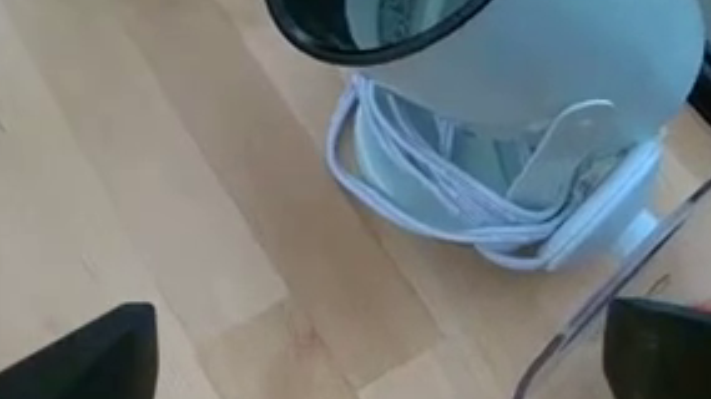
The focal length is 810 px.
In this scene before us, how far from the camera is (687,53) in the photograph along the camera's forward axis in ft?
1.00

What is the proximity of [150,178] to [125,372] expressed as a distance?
0.27m

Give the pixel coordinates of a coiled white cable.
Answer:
(477, 193)

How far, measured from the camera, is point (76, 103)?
0.37 m

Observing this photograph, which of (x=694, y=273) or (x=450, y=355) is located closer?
(x=450, y=355)

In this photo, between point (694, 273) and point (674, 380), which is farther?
point (694, 273)

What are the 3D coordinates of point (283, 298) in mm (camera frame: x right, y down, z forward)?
(-31, 41, 341)

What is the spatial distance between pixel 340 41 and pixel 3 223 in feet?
0.54

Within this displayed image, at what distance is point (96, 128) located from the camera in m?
0.36

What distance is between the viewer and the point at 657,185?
40.7cm

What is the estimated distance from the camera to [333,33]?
280 millimetres

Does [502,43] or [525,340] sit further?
[525,340]

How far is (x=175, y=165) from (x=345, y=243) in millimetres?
83

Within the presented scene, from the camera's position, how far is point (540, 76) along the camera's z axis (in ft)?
0.82

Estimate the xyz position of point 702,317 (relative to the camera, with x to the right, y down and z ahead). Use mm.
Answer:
(38, 13, 90)

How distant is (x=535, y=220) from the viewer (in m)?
0.33

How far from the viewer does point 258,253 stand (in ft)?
1.15

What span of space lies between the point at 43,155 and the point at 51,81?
41 millimetres
